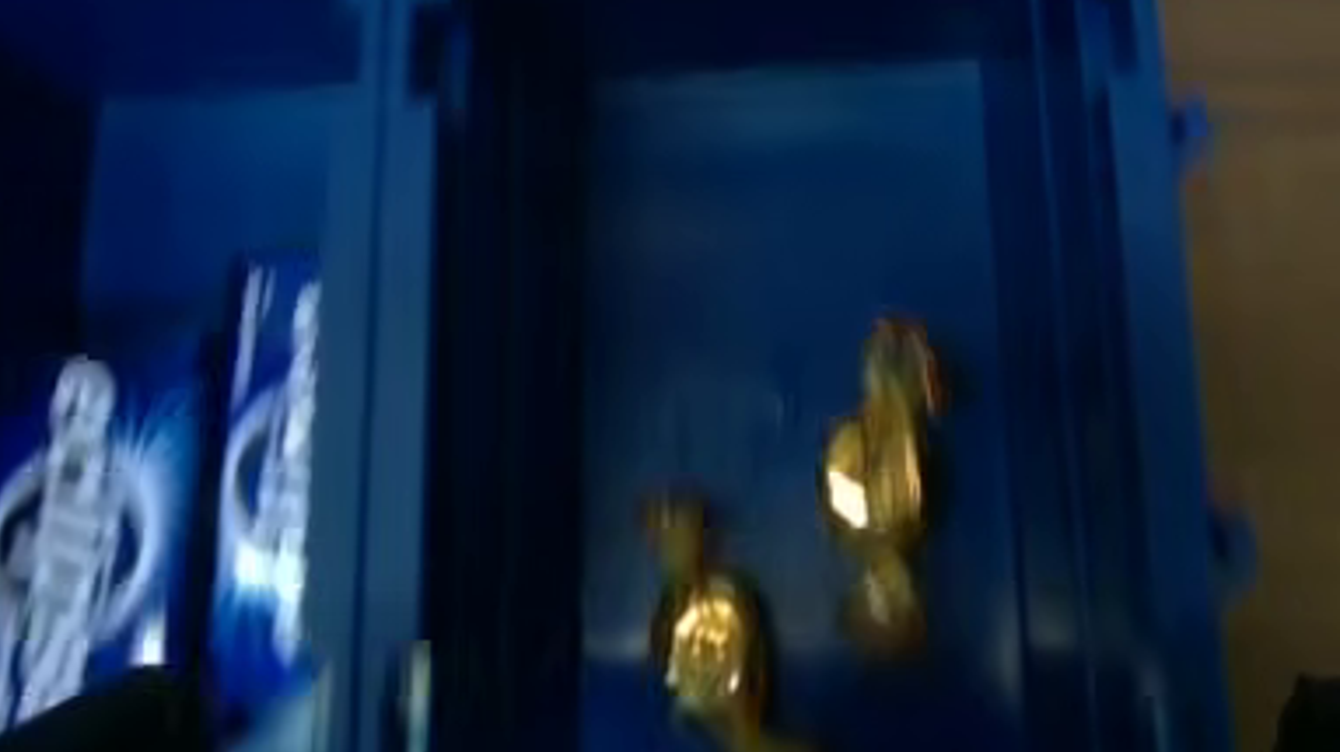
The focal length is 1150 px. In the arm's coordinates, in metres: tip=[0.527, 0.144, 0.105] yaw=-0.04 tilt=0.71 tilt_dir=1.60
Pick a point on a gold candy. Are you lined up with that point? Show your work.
Gold candy: at (708, 631)
Going straight down, the gripper lands at: (787, 631)
Offset right in the image: about -0.014 m
Offset up in the image: about -0.001 m
Image right, in the arm's axes = (cos(yaw), sin(yaw)) = (cos(-0.04), sin(-0.04)) = (0.999, -0.040)
Image up, in the arm's axes = (-sin(yaw), cos(yaw)) = (0.040, 0.999)
Move = offset right * image right + offset up * image up = -0.014 * (0.999, -0.040) + (-0.001) * (0.040, 0.999) = (-0.014, 0.000) m
Goal = tip + move = (0.527, 0.144) + (-0.014, 0.000) = (0.513, 0.144) m
Distance to move = sqrt((-0.014)^2 + 0.000^2) = 0.014 m
Lined up (within 0.02 m)? 0.014 < 0.02, so yes
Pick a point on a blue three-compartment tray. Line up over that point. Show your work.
Blue three-compartment tray: at (663, 61)
Going straight down, the gripper lands at: (787, 631)
Offset right in the image: about -0.027 m
Offset up in the image: about 0.106 m
Image right, in the arm's axes = (cos(yaw), sin(yaw)) = (cos(-0.04), sin(-0.04)) = (0.999, -0.040)
Image up, in the arm's axes = (-sin(yaw), cos(yaw)) = (0.040, 0.999)
Move = offset right * image right + offset up * image up = -0.027 * (0.999, -0.040) + 0.106 * (0.040, 0.999) = (-0.023, 0.107) m
Goal = tip + move = (0.527, 0.144) + (-0.023, 0.107) = (0.504, 0.251) m
Distance to move = sqrt((-0.023)^2 + 0.107^2) = 0.109 m
Already lined up (within 0.02 m)? 0.109 >= 0.02, so no
